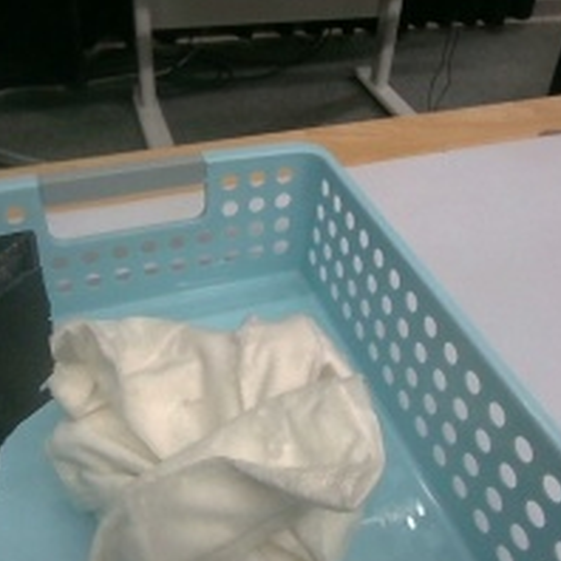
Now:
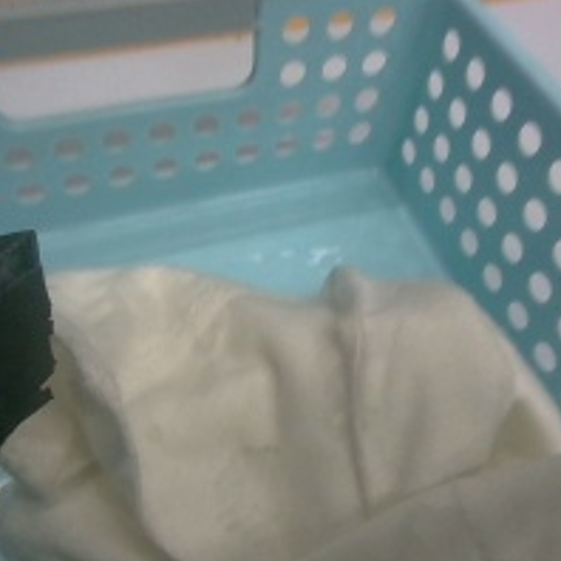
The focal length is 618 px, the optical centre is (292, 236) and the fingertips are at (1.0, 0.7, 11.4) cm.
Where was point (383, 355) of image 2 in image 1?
[255, 342]
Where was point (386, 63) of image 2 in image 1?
[291, 201]
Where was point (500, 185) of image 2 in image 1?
[355, 270]
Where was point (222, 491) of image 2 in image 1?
[171, 421]
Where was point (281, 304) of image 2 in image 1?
[209, 329]
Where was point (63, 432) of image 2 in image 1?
[87, 383]
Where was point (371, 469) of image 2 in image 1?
[246, 397]
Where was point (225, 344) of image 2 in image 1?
[176, 350]
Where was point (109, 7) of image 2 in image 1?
[116, 173]
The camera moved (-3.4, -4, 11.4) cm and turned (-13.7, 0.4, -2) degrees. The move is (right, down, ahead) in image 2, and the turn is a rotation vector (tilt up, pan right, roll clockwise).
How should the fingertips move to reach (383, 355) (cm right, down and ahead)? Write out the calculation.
In image 1: (255, 342)
Lens distortion: small
Without the rotation = (255, 342) rotated by (13.7, -0.4, 2) degrees = (250, 192)
Disparity in y = 192 - 355 = -163 px
Pixels from centre = 192 - 236 = -44 px
Depth = (focal length * move down - pixels from centre * move ahead) / disparity = (618 * (-4) - (-44) * 11.4) / (-163) = (-2472 - (-501.6)) / (-163) = -1970.4 / (-163) = 12.1 cm
Right of the camera = (x - centre x) * depth / focal length = (383 - 292) * 12.1 / 618 = 1.8 cm
Down from the camera = (y - centre y) * depth / focal length = (355 - 236) * 12.1 / 618 = 2.3 cm
From the fingertips = (right, down, depth) - fingertips = (1.8, 2.3, 12.1) - (1.0, 0.7, 11.4) = (0.8, 1.6, 0.7) cm
Between the fingers? maybe
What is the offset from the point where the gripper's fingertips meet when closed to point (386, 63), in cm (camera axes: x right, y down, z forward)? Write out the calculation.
In image 1: (291, 201)
Lens distortion: small
Without the rotation = (291, 201) rotated by (13.7, -0.4, 2) degrees = (290, 48)
Disparity in x = 290 - 386 = -96 px
Pixels from centre = 290 - 292 = -2 px
Depth = (focal length * move right - pixels from centre * move ahead) / disparity = (618 * (-3.4) - (-2) * 11.4) / (-96) = (-2101.2 - (-22.8)) / (-96) = -2078.4 / (-96) = 21.7 cm
Right of the camera = (x - centre x) * depth / focal length = (386 - 292) * 21.7 / 618 = 3.3 cm
Down from the camera = (y - centre y) * depth / focal length = (63 - 236) * 21.7 / 618 = -6.1 cm
From the fingertips = (right, down, depth) - fingertips = (3.3, -6.1, 21.7) - (1.0, 0.7, 11.4) = (2.3, -6.8, 10.3) cm
Between the fingers? no
